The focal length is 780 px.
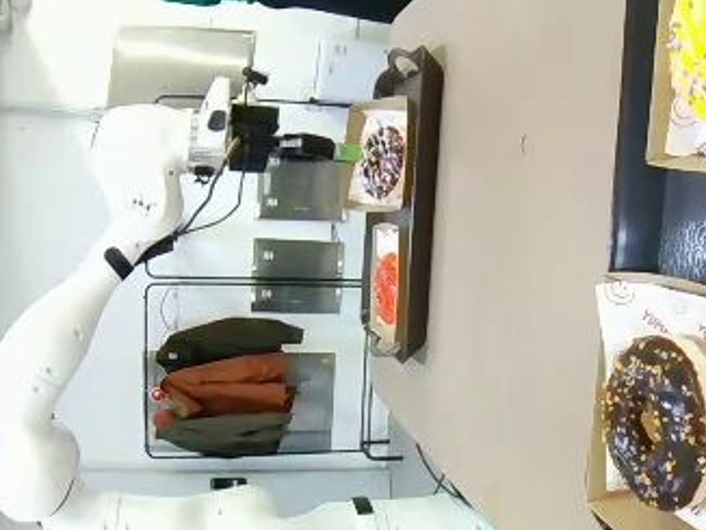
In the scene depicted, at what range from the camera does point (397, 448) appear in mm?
4529

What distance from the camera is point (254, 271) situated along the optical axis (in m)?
4.530

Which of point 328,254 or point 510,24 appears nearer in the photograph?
point 510,24

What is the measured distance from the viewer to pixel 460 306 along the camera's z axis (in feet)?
2.667

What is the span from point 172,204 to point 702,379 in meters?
0.804

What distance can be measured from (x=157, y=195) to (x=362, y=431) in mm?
3761

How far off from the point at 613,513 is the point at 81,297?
757 millimetres

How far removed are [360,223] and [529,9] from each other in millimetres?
3982

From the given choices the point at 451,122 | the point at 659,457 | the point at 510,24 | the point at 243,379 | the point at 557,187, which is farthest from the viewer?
the point at 243,379

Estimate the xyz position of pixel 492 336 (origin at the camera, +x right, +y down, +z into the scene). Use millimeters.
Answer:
(130, 66, 723)

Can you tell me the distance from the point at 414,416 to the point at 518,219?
388 millimetres

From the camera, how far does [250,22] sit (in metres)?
4.481

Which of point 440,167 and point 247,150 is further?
point 247,150

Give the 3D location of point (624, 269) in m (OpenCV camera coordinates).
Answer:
(0.159, 0.001, 0.443)

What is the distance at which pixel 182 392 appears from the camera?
4.279m

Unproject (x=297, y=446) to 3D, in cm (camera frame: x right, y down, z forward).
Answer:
(-33.8, 105.9, 453.4)

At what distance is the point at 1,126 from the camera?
424.2 cm

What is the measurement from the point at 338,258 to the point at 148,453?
1.590 meters

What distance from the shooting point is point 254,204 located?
4.546m

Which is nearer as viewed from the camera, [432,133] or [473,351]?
[473,351]

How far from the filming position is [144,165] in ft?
3.261

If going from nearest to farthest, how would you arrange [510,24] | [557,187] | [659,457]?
[659,457]
[557,187]
[510,24]

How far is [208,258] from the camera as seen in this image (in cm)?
449.3
